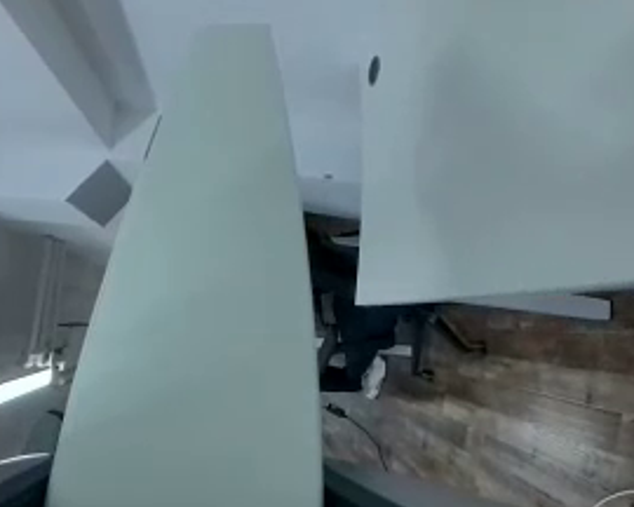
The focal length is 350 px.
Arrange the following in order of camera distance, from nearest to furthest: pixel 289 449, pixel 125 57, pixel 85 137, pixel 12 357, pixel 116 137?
1. pixel 289 449
2. pixel 125 57
3. pixel 85 137
4. pixel 116 137
5. pixel 12 357

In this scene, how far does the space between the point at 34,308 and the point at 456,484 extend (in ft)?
12.824

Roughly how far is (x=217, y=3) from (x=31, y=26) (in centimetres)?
40.5

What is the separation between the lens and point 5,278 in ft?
7.943

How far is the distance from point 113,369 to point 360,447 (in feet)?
8.895

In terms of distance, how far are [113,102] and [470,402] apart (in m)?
1.825

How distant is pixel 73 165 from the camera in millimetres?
1014

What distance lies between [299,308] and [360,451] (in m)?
2.695

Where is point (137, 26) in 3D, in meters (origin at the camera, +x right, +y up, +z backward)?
(-0.397, 0.581, -0.730)

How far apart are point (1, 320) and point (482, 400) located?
3706mm

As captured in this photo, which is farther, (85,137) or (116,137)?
(116,137)

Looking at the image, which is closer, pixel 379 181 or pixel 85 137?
pixel 379 181

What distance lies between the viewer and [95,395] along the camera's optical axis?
0.258 ft

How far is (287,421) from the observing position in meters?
0.092

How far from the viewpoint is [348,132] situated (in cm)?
125.5

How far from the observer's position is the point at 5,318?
95.45 inches

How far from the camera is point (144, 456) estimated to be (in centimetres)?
7.5

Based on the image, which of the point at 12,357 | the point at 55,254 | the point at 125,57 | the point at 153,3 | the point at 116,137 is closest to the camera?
the point at 153,3

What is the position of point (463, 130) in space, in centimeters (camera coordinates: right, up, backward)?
(20.3, 16.5, -49.2)

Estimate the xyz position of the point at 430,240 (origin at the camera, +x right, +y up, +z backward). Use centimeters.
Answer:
(16.9, 2.0, -55.0)

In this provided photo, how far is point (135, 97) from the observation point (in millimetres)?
1024

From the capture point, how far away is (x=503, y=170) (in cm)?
40.9

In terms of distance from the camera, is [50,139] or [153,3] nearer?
[153,3]
